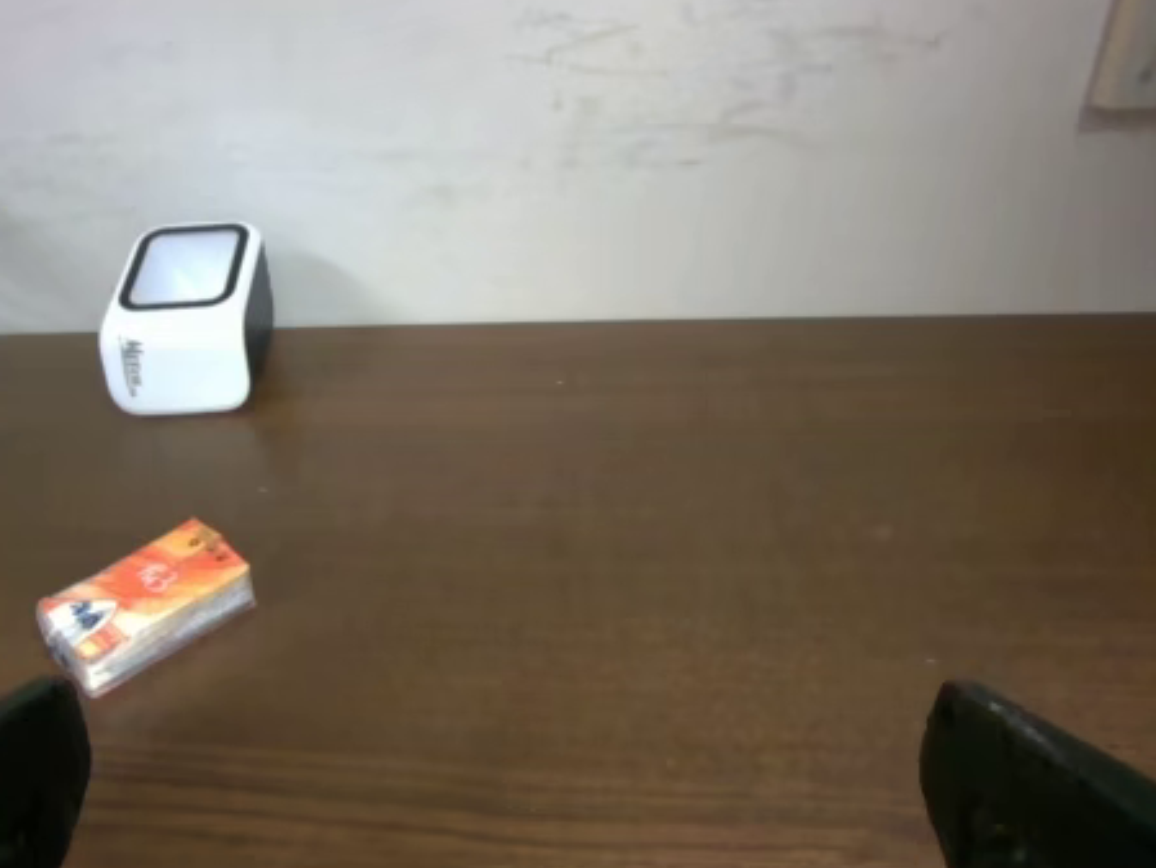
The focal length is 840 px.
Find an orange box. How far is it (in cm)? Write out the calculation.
Pixel: (173, 591)
Opposite edges: (123, 559), (172, 650)
Size in the image = √((172 - 123)² + (650 - 559)²) = 103 px
Real size ≈ 4.4 cm
Depth = focal length · real size / size in the image = 840 · 4.4 / 103 = 35.9 cm
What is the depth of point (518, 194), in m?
0.589
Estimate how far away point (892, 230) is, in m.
0.583
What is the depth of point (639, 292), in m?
0.619
